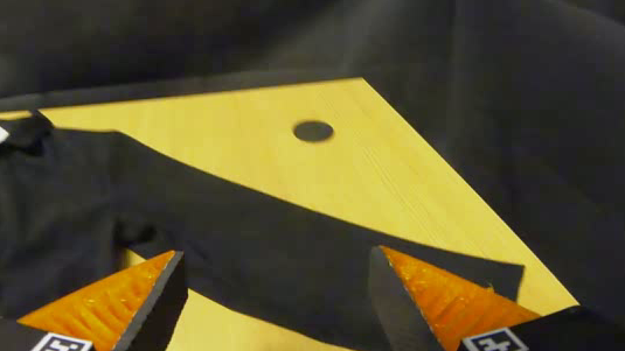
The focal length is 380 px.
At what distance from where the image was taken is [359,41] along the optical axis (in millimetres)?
775

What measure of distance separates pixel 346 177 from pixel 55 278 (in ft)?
0.979

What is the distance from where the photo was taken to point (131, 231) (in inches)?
12.34

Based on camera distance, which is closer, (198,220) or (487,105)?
(198,220)

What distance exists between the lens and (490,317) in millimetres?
95

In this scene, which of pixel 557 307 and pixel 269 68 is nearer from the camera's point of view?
pixel 557 307

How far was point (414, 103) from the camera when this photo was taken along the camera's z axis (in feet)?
3.125

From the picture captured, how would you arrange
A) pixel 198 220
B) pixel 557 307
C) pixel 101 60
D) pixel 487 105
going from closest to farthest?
pixel 557 307 < pixel 198 220 < pixel 101 60 < pixel 487 105

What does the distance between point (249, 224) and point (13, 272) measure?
0.223m

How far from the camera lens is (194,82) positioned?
0.721 metres

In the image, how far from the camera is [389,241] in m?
0.321

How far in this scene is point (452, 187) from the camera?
0.386 m

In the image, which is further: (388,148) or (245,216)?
(388,148)

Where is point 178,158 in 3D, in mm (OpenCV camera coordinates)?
(-148, -20, 410)

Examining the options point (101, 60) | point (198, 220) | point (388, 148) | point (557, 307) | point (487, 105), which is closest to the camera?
point (557, 307)

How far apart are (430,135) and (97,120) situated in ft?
2.823

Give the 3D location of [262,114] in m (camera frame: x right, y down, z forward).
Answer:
(-0.066, -0.091, 0.500)

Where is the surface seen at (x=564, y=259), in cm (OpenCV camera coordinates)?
(58.4, 24.4, 73.2)

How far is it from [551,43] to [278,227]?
66.2cm

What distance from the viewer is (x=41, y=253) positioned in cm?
27.3

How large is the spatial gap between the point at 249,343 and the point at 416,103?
852mm

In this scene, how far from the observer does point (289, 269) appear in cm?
29.6
